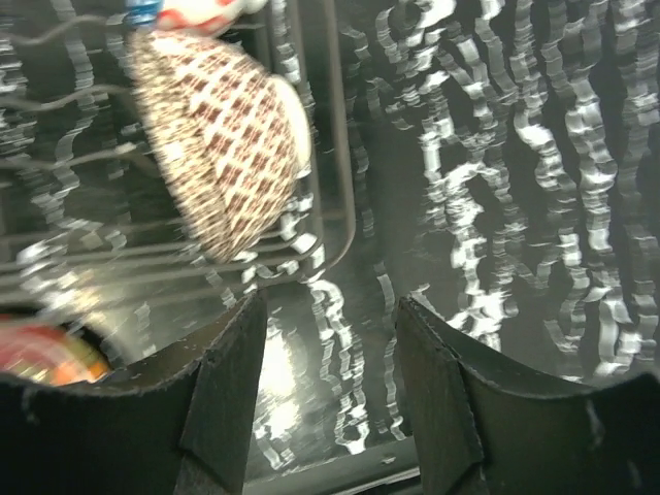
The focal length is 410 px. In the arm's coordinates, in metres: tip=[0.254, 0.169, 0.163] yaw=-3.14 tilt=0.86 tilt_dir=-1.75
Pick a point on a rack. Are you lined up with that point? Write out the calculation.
Rack: at (58, 265)
Spot straight below the gripper: (289, 272)
Gap right in the picture ≈ -0.154 m
Gap up in the picture ≈ 0.009 m
Picture right, in the arm's axes = (cos(yaw), sin(yaw)) = (cos(-3.14), sin(-3.14)) = (-1.000, -0.002)
Picture up, in the arm's axes = (-sin(yaw), cos(yaw)) = (0.002, -1.000)
Move = gap right * picture right + gap up * picture up = -0.154 * (-1.000, -0.002) + 0.009 * (0.002, -1.000) = (0.154, -0.009) m
New position = tip + move = (0.254, 0.169) + (0.154, -0.009) = (0.408, 0.160) m
Length of the move = sqrt(0.154^2 + (-0.009)^2) = 0.154 m
Lined up (within 0.02 m)? 0.154 >= 0.02, so no
